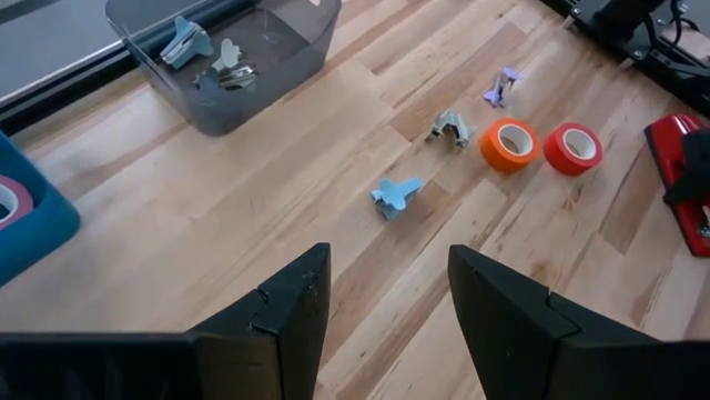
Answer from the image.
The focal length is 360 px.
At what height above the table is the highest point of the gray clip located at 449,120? ~2.2 centimetres.
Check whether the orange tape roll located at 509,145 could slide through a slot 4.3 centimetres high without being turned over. Yes.
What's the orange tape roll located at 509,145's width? ~6.8 centimetres.
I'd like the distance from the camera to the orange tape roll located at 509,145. ~43.0 centimetres.
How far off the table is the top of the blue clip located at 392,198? ~2.8 centimetres.
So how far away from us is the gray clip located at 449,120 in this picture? ~41.8 centimetres.
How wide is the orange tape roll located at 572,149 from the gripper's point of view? ~6.6 centimetres.
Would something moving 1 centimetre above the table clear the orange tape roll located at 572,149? No.
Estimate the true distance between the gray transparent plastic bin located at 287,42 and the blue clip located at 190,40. ~11.3 centimetres.
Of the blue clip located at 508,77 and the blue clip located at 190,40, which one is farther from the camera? The blue clip located at 508,77.
